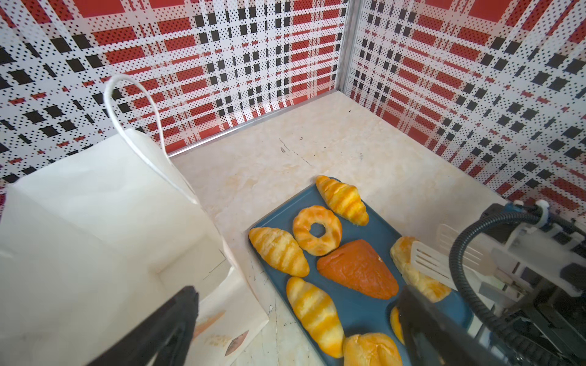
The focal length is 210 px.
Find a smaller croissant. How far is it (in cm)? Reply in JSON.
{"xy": [340, 196], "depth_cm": 45.5}
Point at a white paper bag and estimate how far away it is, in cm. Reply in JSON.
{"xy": [110, 237], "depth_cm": 28.7}
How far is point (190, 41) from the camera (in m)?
0.494
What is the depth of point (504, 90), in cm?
49.6
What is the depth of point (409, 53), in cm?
62.9
